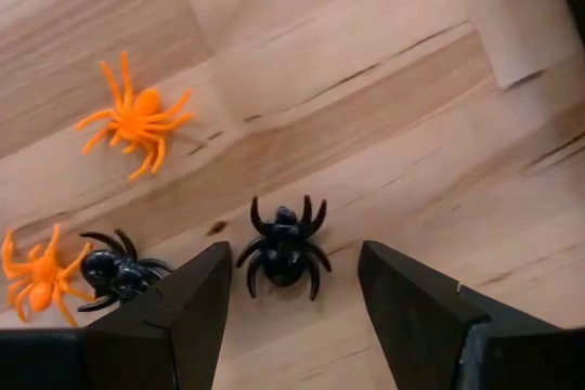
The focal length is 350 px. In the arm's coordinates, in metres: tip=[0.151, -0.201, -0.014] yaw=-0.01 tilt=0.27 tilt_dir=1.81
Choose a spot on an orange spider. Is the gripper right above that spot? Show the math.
Orange spider: at (41, 276)
Spot straight below the gripper: (300, 254)
Error right in the image ≈ -0.079 m
Error up in the image ≈ -0.006 m
Image right, in the arm's axes = (cos(yaw), sin(yaw)) = (cos(-0.01), sin(-0.01)) = (1.000, -0.010)
Image up, in the arm's axes = (-sin(yaw), cos(yaw)) = (0.010, 1.000)
Move = error right · image right + error up · image up = -0.079 · (1.000, -0.010) + (-0.006) · (0.010, 1.000) = (-0.079, -0.005) m
Goal = tip + move = (0.151, -0.201) + (-0.079, -0.005) = (0.072, -0.206) m
Distance to move = √((-0.079)² + (-0.005)²) = 0.079 m
Lined up (within 0.02 m)? 0.079 ≥ 0.02, so no
